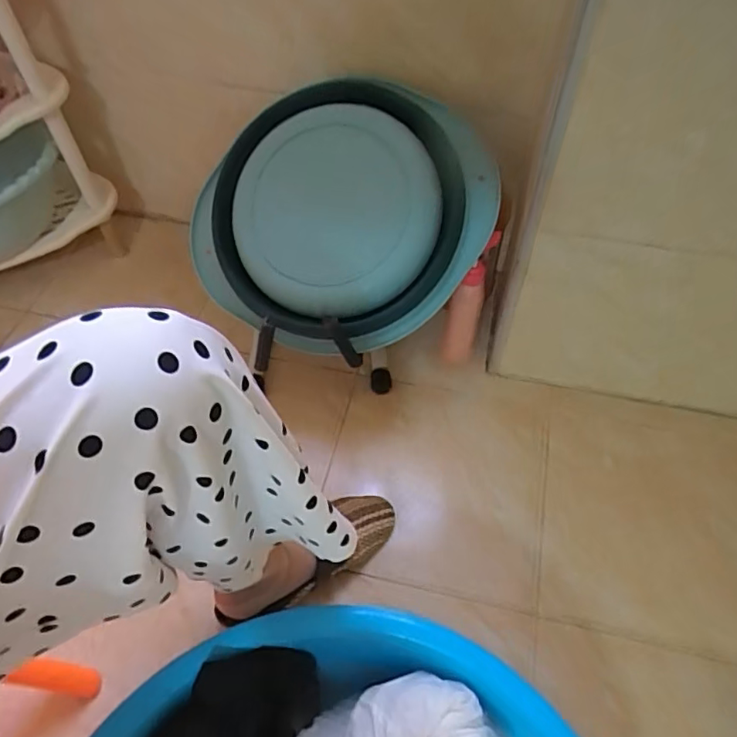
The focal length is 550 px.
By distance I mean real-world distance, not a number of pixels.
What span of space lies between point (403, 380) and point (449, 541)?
263 millimetres

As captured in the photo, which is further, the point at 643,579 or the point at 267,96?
the point at 267,96

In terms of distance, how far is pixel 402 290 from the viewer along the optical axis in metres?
0.713

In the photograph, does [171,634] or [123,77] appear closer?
[171,634]

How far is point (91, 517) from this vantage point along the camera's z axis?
30.4 cm

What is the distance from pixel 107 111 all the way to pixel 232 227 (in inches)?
16.33

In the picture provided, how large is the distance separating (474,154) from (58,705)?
0.815m

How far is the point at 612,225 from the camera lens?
2.039 feet

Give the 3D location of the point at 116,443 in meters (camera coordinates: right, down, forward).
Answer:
(-0.130, 0.039, 0.286)

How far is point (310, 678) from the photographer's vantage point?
0.541m

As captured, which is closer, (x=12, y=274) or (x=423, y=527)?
(x=423, y=527)

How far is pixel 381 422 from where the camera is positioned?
2.728 ft

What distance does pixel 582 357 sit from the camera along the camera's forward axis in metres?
0.788

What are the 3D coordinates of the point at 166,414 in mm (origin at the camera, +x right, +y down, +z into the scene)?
(-108, 24, 294)

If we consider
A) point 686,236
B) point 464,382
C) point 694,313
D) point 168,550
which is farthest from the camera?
point 464,382

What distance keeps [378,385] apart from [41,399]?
1.983 ft

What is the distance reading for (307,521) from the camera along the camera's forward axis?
1.457 feet

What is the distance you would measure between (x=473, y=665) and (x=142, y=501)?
346mm

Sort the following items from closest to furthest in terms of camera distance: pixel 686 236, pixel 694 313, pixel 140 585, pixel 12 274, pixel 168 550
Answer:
pixel 140 585
pixel 168 550
pixel 686 236
pixel 694 313
pixel 12 274

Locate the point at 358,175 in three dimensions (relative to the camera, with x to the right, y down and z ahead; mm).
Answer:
(-14, -255, 730)

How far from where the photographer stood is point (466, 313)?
796 mm

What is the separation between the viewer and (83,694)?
61.5 cm

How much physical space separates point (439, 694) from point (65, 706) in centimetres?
43.3
